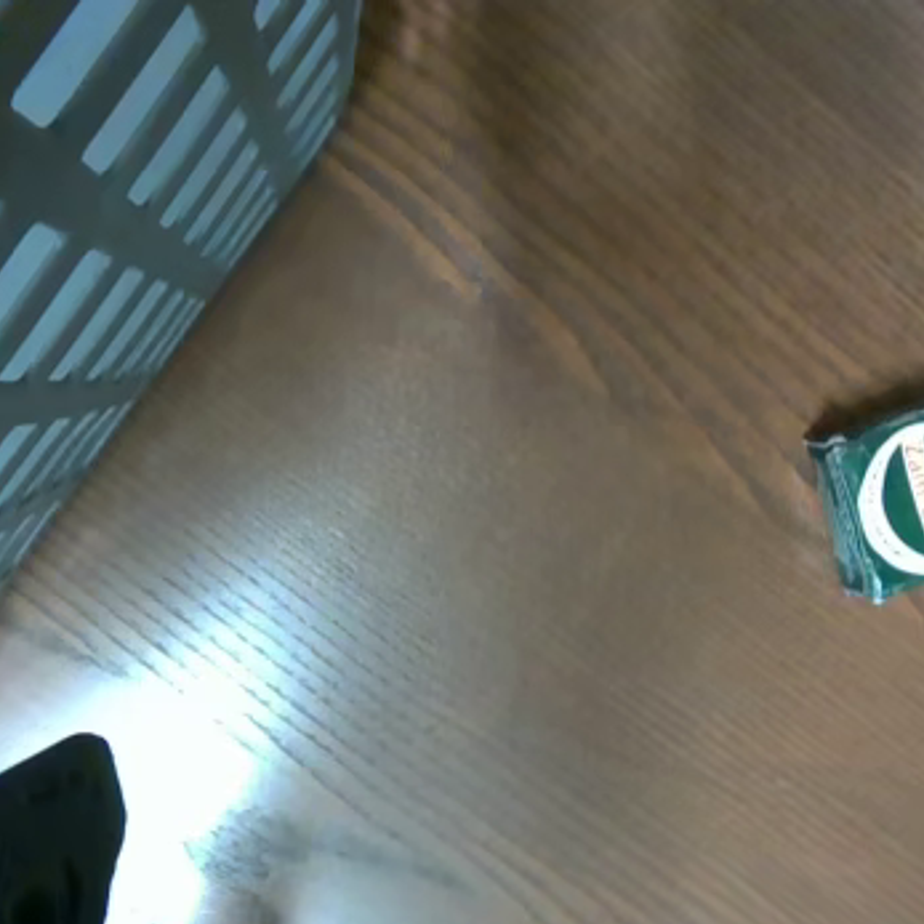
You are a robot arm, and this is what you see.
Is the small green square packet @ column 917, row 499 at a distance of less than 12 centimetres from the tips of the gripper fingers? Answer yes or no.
No.
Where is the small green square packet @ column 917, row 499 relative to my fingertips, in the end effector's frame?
14.2 centimetres right, then 7.3 centimetres down, then 21.1 centimetres forward.
